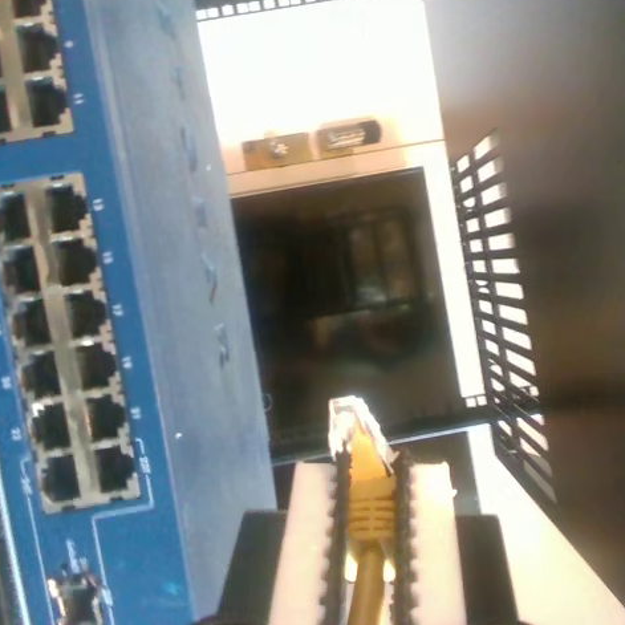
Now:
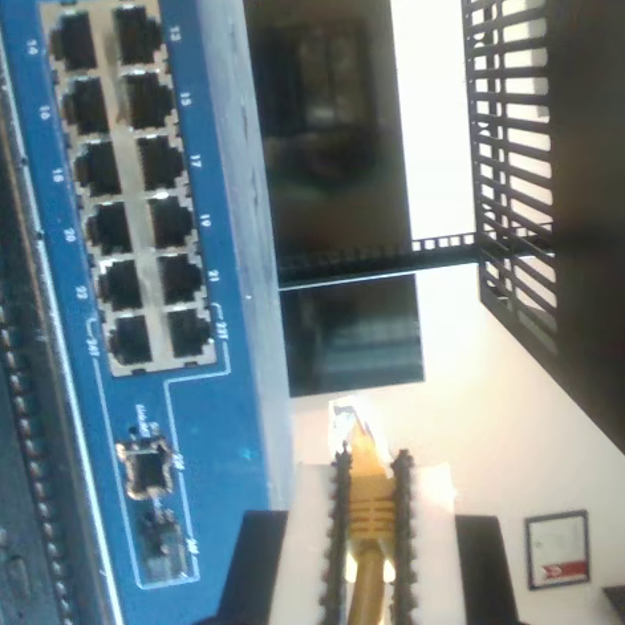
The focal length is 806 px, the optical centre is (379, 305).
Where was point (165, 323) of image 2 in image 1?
[92, 460]
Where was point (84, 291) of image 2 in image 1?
[18, 433]
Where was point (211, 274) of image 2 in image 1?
[133, 411]
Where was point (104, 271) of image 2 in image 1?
[36, 414]
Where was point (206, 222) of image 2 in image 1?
[128, 363]
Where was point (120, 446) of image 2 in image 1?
[52, 582]
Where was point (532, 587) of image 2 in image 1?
out of view
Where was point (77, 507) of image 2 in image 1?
out of view
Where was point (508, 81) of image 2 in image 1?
[492, 240]
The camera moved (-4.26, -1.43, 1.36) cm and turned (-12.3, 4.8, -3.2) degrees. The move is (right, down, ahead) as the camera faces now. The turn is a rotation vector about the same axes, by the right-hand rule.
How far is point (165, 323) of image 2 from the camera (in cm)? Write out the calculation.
In image 1: (92, 460)
Lens distortion: small
Corrected for the turn = (92, 460) rotated by (12.3, -4.8, 3.2) degrees = (15, 269)
Shift in x = 15 - 165 = -150 px
Pixels from centre = 15 - 379 = -364 px
Depth = (focal length * move right - pixels from centre * move ahead) / shift = (806 * (-4.26) - (-364) * 1.36) / (-150) = (-3433.56 - (-495.04)) / (-150) = -2938.52 / (-150) = 19.6 cm
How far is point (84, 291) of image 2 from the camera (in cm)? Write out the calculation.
In image 1: (18, 433)
Lens distortion: small
Corrected for the turn = (18, 433) rotated by (12.3, -4.8, 3.2) degrees = (-65, 238)
Shift in x = -65 - 84 = -149 px
Pixels from centre = -65 - 379 = -444 px
Depth = (focal length * move right - pixels from centre * move ahead) / shift = (806 * (-4.26) - (-444) * 1.36) / (-149) = (-3433.56 - (-603.84)) / (-149) = -2829.72 / (-149) = 19.0 cm
